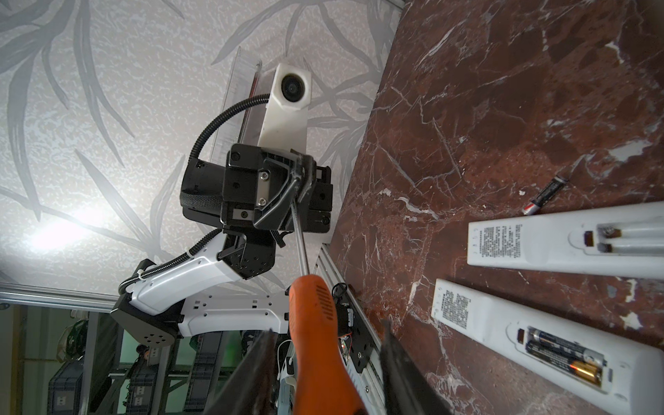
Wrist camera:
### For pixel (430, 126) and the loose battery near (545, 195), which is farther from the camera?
pixel (430, 126)

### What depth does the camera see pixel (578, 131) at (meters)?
around 0.222m

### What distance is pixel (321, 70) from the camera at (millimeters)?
around 686mm

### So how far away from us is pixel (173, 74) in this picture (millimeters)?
around 605mm

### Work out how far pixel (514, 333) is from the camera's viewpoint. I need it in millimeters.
around 217mm

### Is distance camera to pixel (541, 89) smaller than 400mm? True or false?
true

